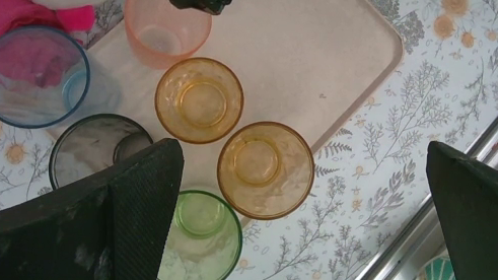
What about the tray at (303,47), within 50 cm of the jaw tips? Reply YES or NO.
YES

